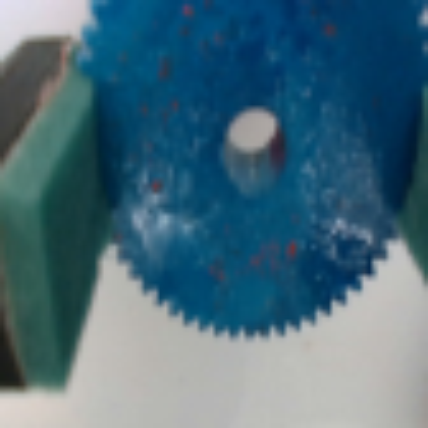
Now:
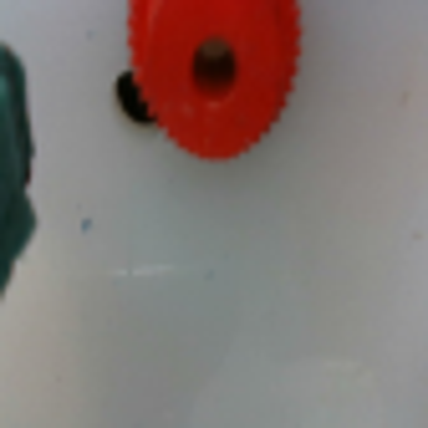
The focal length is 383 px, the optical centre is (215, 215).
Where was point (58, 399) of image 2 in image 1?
out of view
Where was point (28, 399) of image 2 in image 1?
out of view
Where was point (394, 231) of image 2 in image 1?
out of view
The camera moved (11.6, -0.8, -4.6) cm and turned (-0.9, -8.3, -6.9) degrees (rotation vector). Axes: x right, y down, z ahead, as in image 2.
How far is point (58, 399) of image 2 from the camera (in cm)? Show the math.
Same point in image 1: out of view, so can't triangulate
Depth by eye ≈ 44.4 cm
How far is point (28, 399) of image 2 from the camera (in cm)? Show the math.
Same point in image 1: out of view, so can't triangulate
Depth by eye ≈ 44.5 cm
